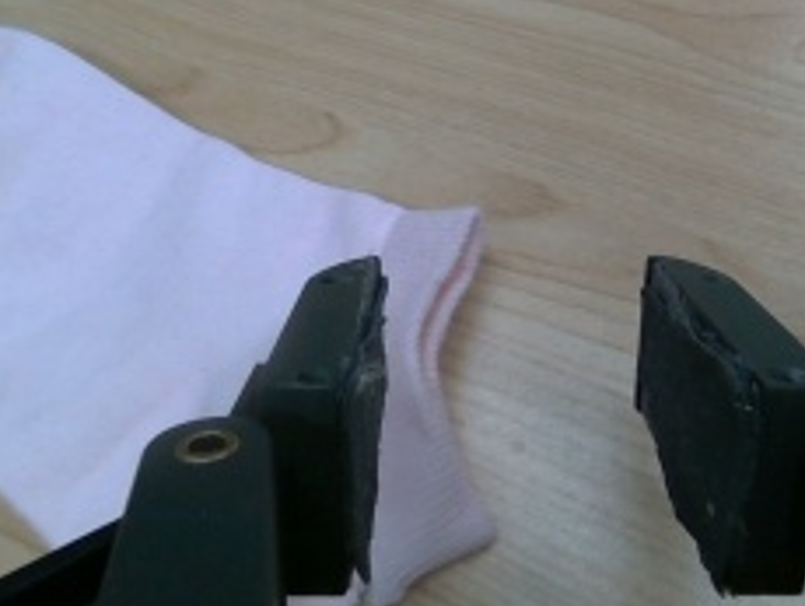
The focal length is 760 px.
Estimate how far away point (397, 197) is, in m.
0.155
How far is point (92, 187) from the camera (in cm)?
16.3
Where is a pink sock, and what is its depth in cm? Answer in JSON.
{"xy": [36, 253], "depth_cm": 15.9}
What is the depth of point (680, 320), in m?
0.088
